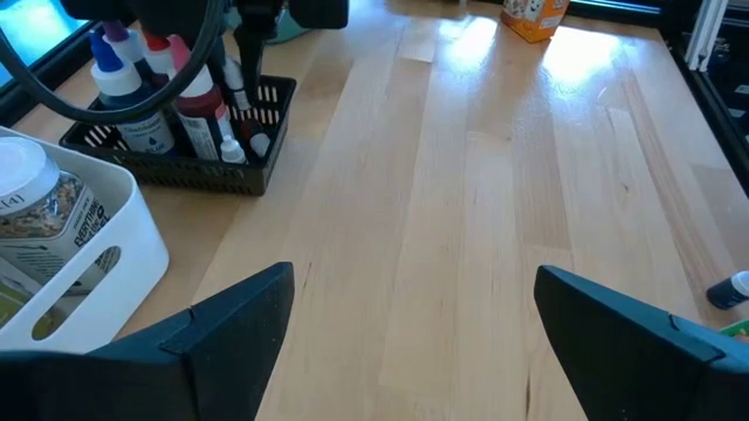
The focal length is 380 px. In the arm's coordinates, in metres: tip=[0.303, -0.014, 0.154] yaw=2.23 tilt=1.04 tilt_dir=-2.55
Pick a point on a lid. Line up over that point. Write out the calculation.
Lid: at (29, 174)
Spot straight below the gripper: (370, 409)
Offset right in the image ≈ -0.181 m
Offset up in the image ≈ 0.081 m
Image right, in the arm's axes = (cos(yaw), sin(yaw)) = (cos(2.23), sin(2.23)) = (-0.612, 0.790)
Image up, in the arm's axes = (-sin(yaw), cos(yaw)) = (-0.790, -0.612)
Move = offset right * image right + offset up * image up = -0.181 * (-0.612, 0.790) + 0.081 * (-0.790, -0.612) = (0.047, -0.193) m
Goal = tip + move = (0.303, -0.014) + (0.047, -0.193) = (0.350, -0.207) m
Length of the move = sqrt(0.047^2 + (-0.193)^2) = 0.199 m
Lined up before the move (within 0.02 m)? 0.199 >= 0.02, so no
